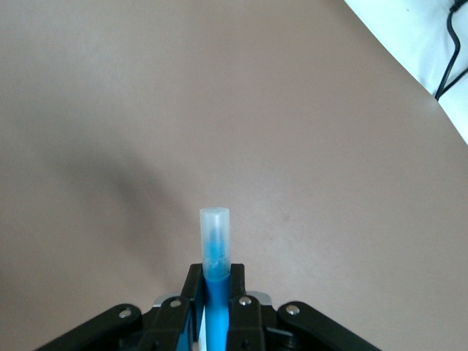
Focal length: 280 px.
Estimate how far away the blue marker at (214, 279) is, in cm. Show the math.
Actual span ≈ 1.2 cm
Endpoints: (204, 279), (228, 279)
Apparent span = 228 - 204 = 24 px
Distance = focal length × actual span / apparent span = 280 × 1.2 / 24 = 14.0 cm
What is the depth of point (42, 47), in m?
0.350
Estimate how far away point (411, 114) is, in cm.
40.9
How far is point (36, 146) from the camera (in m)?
0.341
